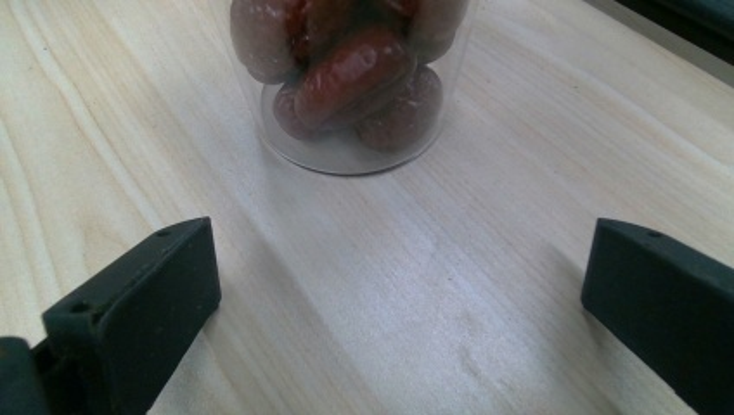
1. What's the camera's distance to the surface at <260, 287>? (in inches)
About 3.8 inches.
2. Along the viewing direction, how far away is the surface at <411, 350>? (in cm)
About 9.1 centimetres.
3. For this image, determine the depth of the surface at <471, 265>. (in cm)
About 10.0 centimetres.
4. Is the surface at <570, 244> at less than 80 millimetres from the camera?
No.
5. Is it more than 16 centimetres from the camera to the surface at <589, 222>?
No.
